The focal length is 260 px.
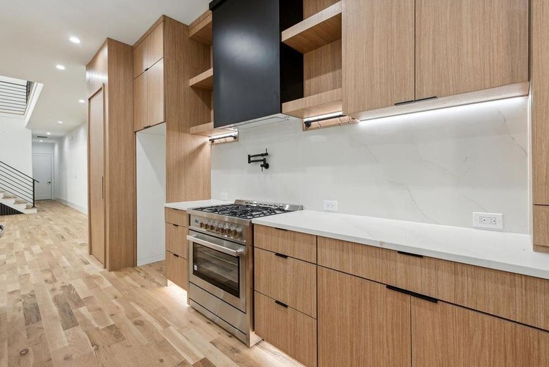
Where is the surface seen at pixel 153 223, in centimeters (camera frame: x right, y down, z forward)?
(-170, 56, 368)

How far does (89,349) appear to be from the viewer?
1862mm

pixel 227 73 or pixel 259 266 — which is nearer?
pixel 259 266

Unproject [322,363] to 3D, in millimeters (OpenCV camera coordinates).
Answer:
(281, 1045, 1514)

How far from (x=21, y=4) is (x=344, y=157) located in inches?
141

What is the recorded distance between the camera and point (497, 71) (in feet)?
3.89

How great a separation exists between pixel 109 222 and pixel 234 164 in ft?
5.97

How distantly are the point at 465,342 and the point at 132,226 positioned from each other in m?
3.62

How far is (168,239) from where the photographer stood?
2.87 m

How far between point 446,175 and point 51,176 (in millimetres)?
15789

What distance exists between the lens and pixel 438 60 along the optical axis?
133 centimetres

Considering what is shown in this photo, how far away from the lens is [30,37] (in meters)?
3.31

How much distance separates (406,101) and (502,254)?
853 mm

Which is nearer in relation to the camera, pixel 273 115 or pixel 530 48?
pixel 530 48

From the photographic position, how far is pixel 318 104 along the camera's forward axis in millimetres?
1858

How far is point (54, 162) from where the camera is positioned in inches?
487

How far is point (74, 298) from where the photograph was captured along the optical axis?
262 centimetres

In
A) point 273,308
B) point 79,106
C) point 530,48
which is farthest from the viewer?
point 79,106

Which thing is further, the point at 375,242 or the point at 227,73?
the point at 227,73

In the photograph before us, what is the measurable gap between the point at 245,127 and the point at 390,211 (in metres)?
1.58

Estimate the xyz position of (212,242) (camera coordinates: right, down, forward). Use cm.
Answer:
(-51, 49, 217)

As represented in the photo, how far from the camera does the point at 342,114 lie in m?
1.98

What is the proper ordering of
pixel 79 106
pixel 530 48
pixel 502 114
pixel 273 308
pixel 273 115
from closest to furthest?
pixel 530 48
pixel 502 114
pixel 273 308
pixel 273 115
pixel 79 106
